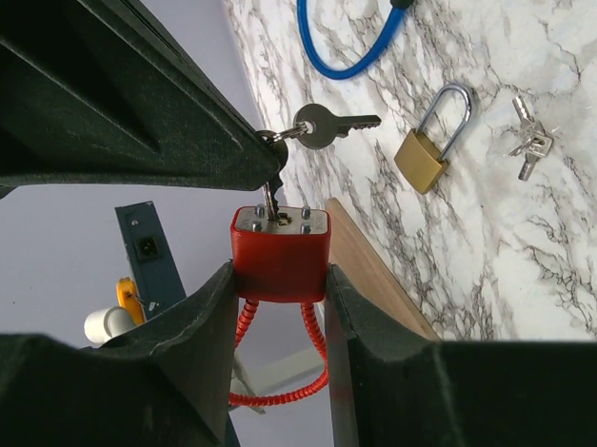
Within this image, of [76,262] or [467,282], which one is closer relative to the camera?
[467,282]

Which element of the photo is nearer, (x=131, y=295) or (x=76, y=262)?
(x=131, y=295)

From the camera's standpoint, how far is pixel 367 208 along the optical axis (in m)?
0.525

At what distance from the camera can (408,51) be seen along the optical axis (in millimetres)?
385

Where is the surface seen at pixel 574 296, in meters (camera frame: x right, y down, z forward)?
(0.224, 0.059, 0.298)

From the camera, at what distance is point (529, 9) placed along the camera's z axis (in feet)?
0.898

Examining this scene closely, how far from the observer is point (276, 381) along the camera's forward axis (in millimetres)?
487

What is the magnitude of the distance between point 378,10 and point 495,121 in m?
0.189

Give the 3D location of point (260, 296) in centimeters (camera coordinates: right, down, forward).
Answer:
(-1.3, 2.6, 13.1)

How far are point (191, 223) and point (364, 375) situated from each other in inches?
27.25

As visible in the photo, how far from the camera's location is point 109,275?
64.6 centimetres

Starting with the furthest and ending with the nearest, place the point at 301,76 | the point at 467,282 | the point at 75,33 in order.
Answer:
the point at 301,76
the point at 467,282
the point at 75,33

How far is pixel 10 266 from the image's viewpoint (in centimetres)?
59.7

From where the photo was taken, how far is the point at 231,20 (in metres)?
0.782

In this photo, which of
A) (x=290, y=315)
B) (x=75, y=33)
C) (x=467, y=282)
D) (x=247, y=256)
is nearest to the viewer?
(x=75, y=33)

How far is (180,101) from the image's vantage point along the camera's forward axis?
0.107 metres

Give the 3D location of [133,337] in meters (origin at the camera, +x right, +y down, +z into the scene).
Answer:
(-0.035, 0.024, 0.078)

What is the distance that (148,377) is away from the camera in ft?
0.178

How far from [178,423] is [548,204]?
1.065ft

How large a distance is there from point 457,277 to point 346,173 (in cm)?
22.1

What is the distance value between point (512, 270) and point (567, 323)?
0.059 meters

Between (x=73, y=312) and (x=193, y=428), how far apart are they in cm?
65.5

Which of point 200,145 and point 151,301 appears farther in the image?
point 151,301
